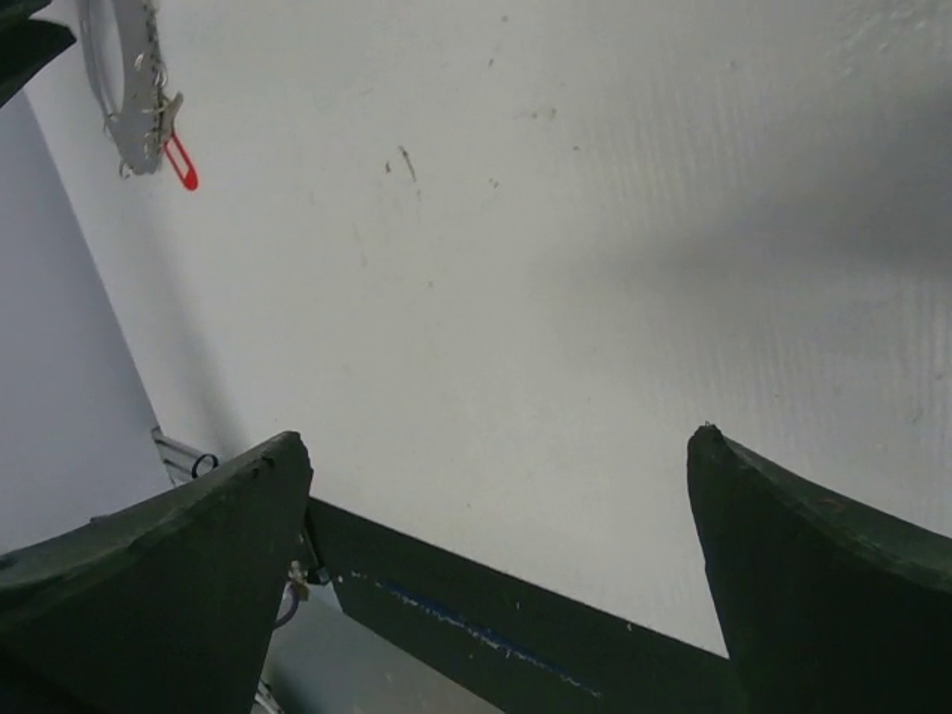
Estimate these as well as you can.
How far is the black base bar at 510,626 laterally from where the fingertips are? 0.006 m right
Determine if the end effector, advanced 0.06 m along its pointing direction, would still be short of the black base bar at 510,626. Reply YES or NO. NO
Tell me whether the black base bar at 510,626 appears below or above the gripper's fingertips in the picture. below
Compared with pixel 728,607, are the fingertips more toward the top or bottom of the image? top
